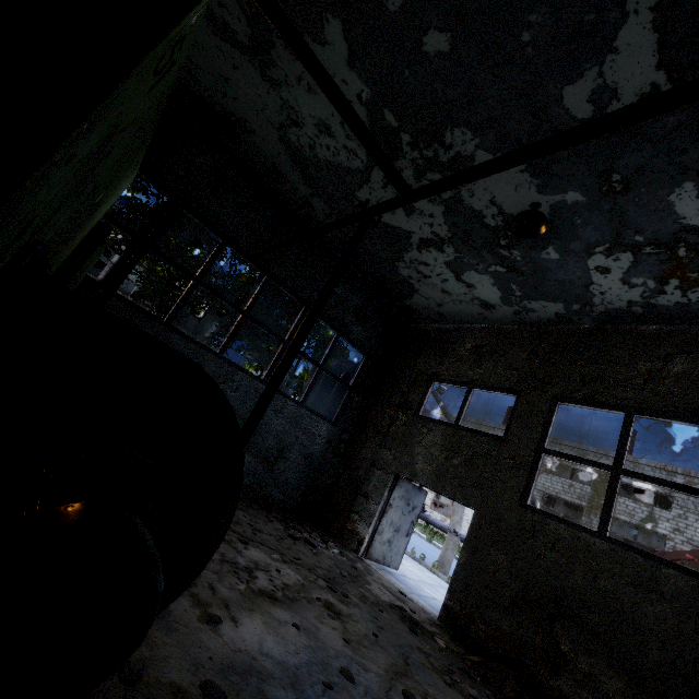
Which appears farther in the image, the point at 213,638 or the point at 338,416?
the point at 338,416

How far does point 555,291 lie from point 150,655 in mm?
8368

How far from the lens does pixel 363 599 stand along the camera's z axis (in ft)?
19.3

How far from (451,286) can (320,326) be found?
9.12 m

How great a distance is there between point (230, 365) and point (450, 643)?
688 centimetres

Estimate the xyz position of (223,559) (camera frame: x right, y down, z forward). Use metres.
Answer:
(-1.69, 2.82, 4.68)

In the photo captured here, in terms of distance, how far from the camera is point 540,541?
6395 millimetres

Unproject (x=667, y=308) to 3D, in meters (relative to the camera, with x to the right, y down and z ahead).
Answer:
(5.92, -0.76, 6.50)

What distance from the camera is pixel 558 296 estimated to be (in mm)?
7539

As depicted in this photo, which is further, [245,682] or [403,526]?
[403,526]

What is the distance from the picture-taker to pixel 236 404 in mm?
8406

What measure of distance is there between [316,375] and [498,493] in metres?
5.28

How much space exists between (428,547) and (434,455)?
521 inches

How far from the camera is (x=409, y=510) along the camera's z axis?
9.49m

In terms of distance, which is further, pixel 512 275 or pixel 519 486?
pixel 512 275

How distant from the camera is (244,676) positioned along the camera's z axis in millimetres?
2809

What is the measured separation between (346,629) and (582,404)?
6.04 m

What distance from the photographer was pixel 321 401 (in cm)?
1215

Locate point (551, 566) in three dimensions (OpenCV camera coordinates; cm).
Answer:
(352, 378, 610)

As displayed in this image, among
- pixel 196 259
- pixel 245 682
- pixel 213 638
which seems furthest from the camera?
pixel 196 259

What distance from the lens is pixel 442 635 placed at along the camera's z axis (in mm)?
6137

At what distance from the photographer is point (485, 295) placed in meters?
8.69

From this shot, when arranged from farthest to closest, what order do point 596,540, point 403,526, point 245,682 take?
point 403,526 → point 596,540 → point 245,682
